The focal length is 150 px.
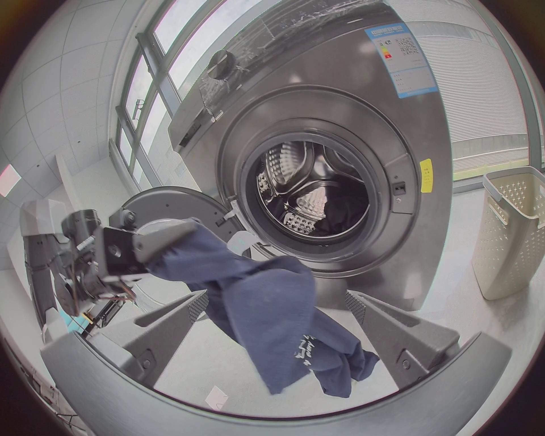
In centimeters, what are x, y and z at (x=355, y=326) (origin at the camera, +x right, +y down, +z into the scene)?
(28.9, 38.4, 40.3)

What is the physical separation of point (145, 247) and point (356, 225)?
1.340 ft

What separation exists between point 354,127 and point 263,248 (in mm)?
403

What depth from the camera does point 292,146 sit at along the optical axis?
1.732ft

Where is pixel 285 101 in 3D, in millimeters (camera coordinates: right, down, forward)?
(20, -189, 202)

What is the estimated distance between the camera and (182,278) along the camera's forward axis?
124 millimetres

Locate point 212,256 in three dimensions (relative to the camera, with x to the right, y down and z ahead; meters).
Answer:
(-0.059, 0.038, 0.135)

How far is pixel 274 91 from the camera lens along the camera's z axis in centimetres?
19.4

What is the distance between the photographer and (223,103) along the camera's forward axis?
23.5 centimetres

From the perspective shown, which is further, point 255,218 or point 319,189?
point 319,189

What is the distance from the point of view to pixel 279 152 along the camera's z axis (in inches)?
22.72

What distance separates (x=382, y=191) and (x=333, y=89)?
0.585 ft

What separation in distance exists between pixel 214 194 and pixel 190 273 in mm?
333

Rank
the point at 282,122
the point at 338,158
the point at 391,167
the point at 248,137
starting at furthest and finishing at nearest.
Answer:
the point at 338,158 > the point at 248,137 > the point at 282,122 > the point at 391,167

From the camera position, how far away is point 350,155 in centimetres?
20.7

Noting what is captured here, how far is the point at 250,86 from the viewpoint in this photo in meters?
0.198

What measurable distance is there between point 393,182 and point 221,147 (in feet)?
1.151

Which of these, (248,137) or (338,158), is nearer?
(248,137)

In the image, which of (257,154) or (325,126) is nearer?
(325,126)

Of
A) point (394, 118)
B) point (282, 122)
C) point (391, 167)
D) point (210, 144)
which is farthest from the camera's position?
point (210, 144)

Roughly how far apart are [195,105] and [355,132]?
33.2 centimetres

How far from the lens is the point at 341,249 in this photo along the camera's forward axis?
327mm

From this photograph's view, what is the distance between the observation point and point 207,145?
0.319m
